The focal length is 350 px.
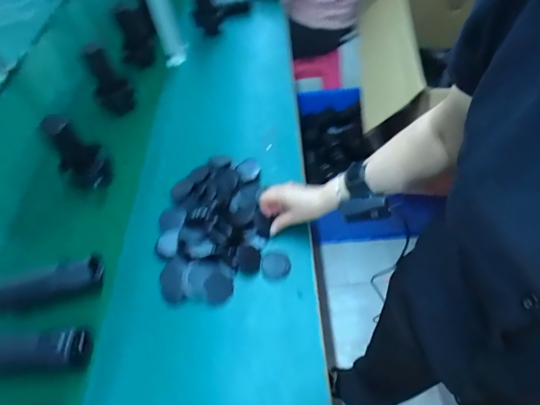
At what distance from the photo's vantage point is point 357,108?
154.2cm

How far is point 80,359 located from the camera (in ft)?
1.718

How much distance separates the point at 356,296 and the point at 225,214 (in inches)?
34.23

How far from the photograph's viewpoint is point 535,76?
202 millimetres

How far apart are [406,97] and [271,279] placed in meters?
0.985

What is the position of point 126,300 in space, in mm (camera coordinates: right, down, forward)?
(-241, 164, 580)

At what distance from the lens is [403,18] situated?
47.03 inches

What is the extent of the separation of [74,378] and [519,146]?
2.000ft

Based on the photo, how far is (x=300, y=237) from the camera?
605 mm

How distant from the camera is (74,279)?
0.584 meters

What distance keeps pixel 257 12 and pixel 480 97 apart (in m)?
1.329

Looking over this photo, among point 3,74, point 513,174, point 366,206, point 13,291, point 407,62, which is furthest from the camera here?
point 407,62

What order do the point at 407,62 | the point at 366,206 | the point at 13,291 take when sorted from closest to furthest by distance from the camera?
the point at 366,206
the point at 13,291
the point at 407,62

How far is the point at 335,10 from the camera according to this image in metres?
1.411

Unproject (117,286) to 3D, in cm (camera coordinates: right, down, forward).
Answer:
(-26.1, 14.3, 59.1)

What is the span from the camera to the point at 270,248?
0.605 meters

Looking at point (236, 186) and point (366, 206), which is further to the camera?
point (236, 186)

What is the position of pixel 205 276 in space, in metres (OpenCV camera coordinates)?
(-0.107, 0.122, 0.570)

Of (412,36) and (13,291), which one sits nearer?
(13,291)

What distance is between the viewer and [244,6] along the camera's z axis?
128.2cm

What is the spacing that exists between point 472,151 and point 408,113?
26.65 inches

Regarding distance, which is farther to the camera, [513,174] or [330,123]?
[330,123]

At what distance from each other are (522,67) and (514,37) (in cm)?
2.2
